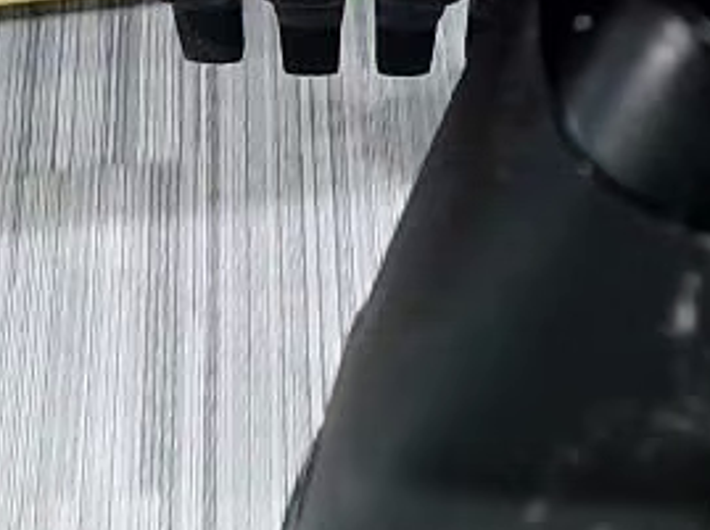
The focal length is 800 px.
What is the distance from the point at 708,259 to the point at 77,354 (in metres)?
0.69

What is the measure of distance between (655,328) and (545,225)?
0.01 meters

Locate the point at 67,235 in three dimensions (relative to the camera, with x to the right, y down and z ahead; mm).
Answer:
(-257, -27, 719)

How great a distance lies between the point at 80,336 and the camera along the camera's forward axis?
27.42 inches

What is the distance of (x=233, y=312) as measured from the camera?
0.68 m

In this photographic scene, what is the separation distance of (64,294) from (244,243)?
16.2cm

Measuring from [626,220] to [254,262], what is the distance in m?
0.64

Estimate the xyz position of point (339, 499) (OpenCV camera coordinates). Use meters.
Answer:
(-0.002, 0.024, 0.087)

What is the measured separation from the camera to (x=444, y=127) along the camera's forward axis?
0.07m

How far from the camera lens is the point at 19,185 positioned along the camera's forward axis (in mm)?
737

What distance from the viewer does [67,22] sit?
0.77m

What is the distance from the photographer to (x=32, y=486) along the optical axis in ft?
2.21

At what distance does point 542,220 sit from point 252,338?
0.63 meters

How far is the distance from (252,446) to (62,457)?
6.17 inches

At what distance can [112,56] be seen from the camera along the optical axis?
753mm

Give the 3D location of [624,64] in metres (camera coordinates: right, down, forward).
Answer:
(0.018, -0.013, 0.052)

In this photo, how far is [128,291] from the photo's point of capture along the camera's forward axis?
2.296 feet

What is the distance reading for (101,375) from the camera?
686mm
